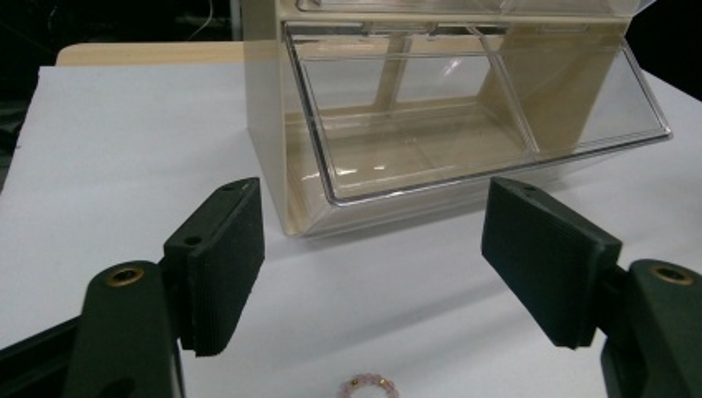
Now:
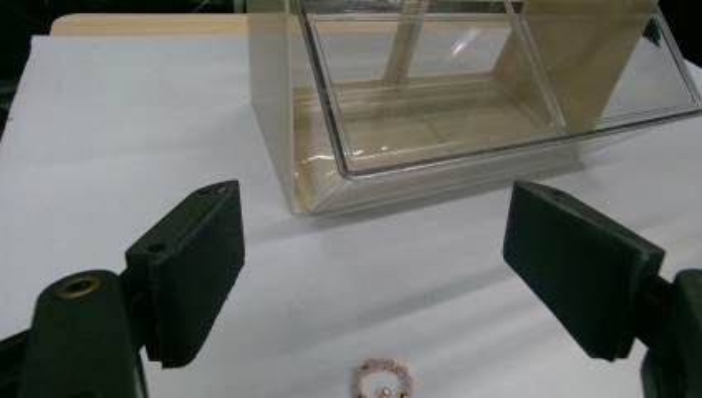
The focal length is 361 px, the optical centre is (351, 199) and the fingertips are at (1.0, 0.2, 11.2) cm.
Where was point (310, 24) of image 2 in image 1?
[297, 52]
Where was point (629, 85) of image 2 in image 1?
[603, 111]
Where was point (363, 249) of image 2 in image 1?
[353, 269]
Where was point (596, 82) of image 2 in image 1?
[573, 108]
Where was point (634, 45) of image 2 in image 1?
[605, 74]
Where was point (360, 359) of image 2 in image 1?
[349, 375]
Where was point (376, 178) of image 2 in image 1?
[363, 204]
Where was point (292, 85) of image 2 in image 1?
[284, 111]
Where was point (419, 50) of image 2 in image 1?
[407, 76]
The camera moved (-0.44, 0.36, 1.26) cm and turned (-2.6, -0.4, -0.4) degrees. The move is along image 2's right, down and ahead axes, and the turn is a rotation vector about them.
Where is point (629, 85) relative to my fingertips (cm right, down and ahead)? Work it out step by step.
Match in image 1: (603, 111)
Lens distortion: small
Without the rotation = (603, 111) rotated by (2.6, 0.4, 0.4) degrees = (611, 95)
Shift in x = 611 - 629 = -18 px
Pixels from centre = 611 - 351 = 260 px
Depth = (focal length * move right - pixels from centre * move ahead) / shift = (361 * (-0.44) - 260 * 1.26) / (-18) = (-158.84 - 327.6) / (-18) = -486.44 / (-18) = 27.0 cm
Right of the camera ≈ 21.1 cm
Down from the camera ≈ -8.7 cm
From the fingertips = (right, down, depth) - fingertips = (21.1, -8.7, 27.0) - (1.0, 0.2, 11.2) = (20.1, -8.9, 15.8) cm
Between the fingers? no
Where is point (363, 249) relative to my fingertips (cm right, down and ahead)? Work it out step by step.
Match in image 1: (353, 269)
Lens distortion: small
Without the rotation = (353, 269) rotated by (2.6, 0.4, 0.4) degrees = (355, 252)
Shift in x = 355 - 363 = -8 px, too small to triangulate
Estimated depth ≈ 22.3 cm
Right of the camera = (x - centre x) * depth / focal length = (363 - 351) * 22.3 / 361 = 0.7 cm
Down from the camera = (y - centre y) * depth / focal length = (249 - 199) * 22.3 / 361 = 3.1 cm
From the fingertips = (right, down, depth) - fingertips = (0.7, 3.1, 22.3) - (1.0, 0.2, 11.2) = (-0.3, 2.9, 11.1) cm
Between the fingers? no
